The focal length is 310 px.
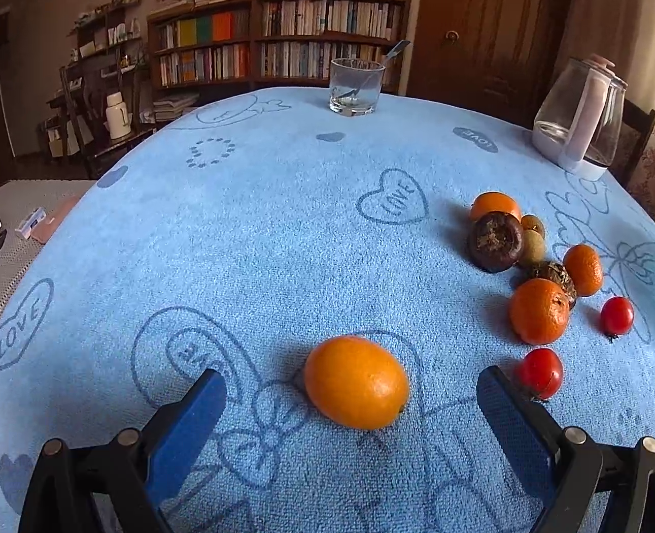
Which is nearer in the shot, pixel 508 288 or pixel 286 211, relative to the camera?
pixel 508 288

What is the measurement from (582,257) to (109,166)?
195.3 centimetres

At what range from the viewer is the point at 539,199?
0.273 metres

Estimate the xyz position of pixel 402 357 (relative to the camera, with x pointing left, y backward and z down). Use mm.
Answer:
(-38, -150, 46)

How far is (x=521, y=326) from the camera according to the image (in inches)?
5.88

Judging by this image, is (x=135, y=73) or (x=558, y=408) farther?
(x=135, y=73)

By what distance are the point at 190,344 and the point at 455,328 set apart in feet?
0.471

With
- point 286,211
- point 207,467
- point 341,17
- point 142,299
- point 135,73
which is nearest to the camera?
point 207,467

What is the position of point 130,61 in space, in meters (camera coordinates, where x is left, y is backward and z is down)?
(1.566, -1.678, -1.601)

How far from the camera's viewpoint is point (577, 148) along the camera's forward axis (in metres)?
0.303

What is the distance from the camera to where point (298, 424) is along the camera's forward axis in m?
0.123

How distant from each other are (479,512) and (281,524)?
83 millimetres

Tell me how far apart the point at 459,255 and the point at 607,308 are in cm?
12.6

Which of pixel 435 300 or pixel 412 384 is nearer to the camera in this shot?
pixel 412 384

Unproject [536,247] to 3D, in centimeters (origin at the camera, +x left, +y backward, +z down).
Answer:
(-15.0, -19.0, -1.5)

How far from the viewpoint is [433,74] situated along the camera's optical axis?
1476 millimetres

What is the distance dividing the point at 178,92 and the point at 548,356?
233.0cm

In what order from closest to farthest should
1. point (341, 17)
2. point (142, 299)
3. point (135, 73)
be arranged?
1. point (142, 299)
2. point (341, 17)
3. point (135, 73)

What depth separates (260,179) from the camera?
255 mm

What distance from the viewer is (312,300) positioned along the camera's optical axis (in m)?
0.173

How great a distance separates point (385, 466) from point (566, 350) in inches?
5.46

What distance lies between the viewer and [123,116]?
4.085ft

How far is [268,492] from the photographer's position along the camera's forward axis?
0.100 meters
